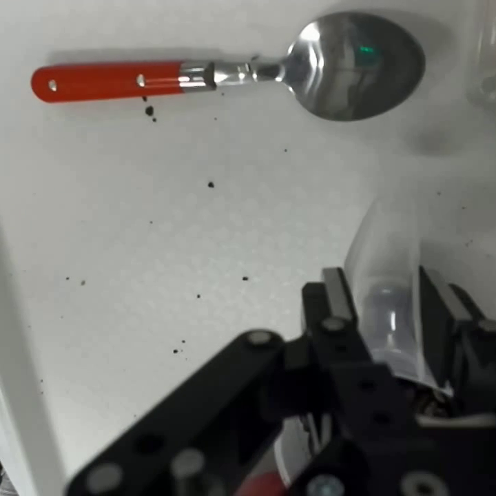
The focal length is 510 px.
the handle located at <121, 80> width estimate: 16 mm
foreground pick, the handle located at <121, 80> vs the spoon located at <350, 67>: the spoon
